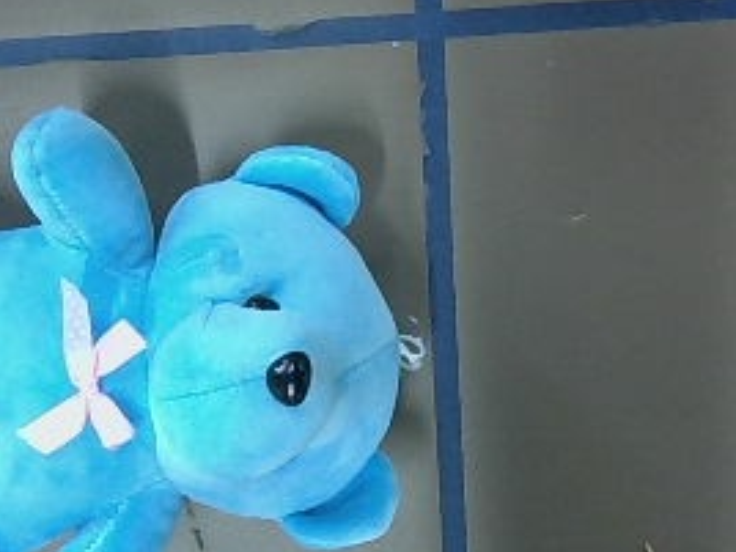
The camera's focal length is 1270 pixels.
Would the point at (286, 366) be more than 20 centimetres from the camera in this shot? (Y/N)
Y

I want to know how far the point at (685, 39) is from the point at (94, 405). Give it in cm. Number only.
24.5

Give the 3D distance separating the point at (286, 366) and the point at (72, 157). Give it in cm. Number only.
9.8

